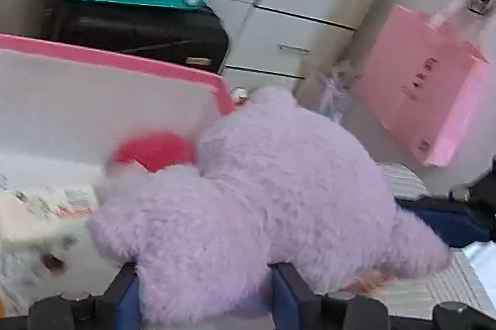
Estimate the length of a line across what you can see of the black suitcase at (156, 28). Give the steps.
Real size ≈ 35.8 cm
Endpoints: (47, 7), (229, 42)
Size in pixels = √((229 - 47)² + (42 - 7)²) = 185 px
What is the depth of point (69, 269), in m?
0.266
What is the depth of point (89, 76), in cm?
35.4
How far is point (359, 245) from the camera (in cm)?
15.9
